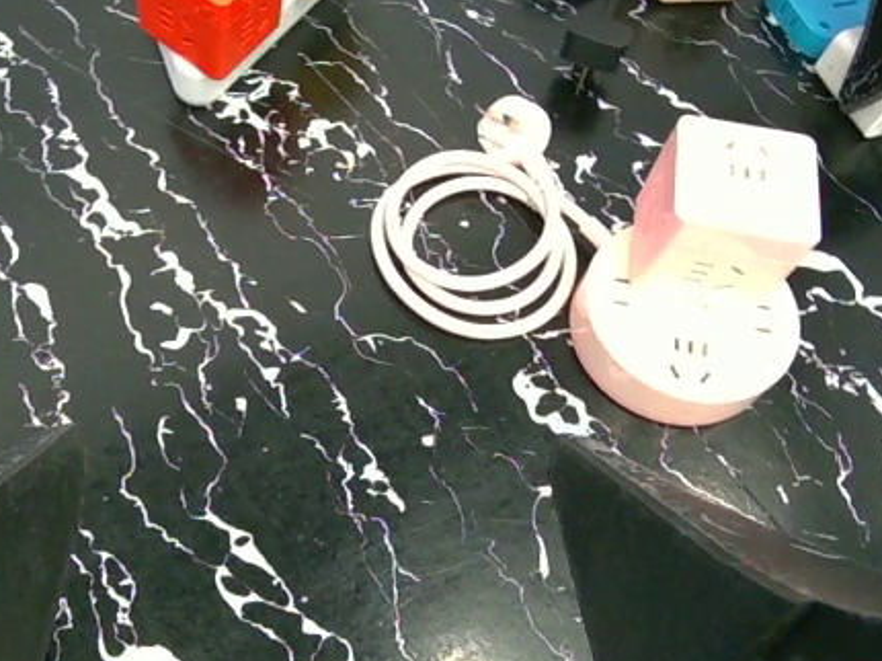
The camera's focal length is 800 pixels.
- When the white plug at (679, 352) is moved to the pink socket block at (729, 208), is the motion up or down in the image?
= up
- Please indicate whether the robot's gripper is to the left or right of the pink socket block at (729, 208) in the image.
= left
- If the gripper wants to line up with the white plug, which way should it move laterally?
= right
